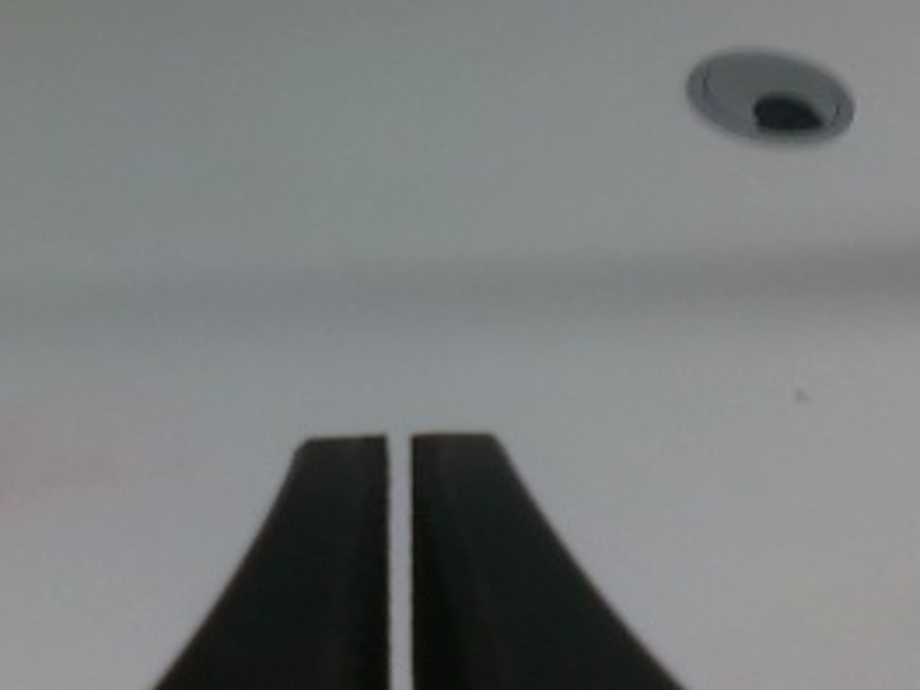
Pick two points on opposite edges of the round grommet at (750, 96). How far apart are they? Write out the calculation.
True size ≈ 5.6 cm
Edge pixels: (690, 96), (848, 96)
Size in pixels = 848 − 690 = 158 px
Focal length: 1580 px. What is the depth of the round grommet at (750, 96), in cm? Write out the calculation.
Depth = focal length × true size ÷ size in pixels = 1580 × 5.6 ÷ 158 = 56.0 cm
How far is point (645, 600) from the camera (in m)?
0.375
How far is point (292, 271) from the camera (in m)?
0.464
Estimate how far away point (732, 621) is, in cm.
37.2
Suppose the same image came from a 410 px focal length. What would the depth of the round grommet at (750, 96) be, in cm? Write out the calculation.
Depth = focal length × true size ÷ size in pixels = 410 × 5.6 ÷ 158 = 14.5 cm
